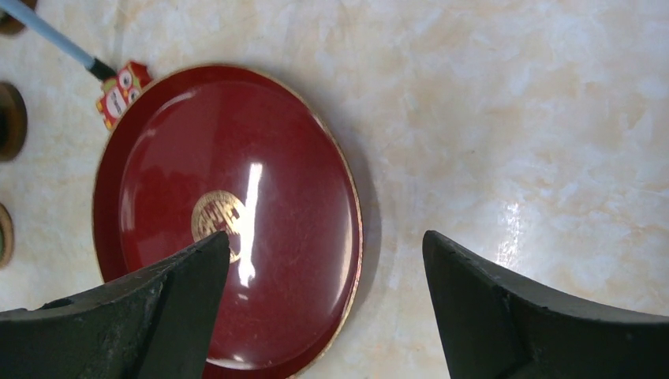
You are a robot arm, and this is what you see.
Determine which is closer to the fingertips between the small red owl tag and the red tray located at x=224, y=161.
red tray
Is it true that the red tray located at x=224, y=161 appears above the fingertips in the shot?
yes
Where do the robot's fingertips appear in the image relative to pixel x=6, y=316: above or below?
above
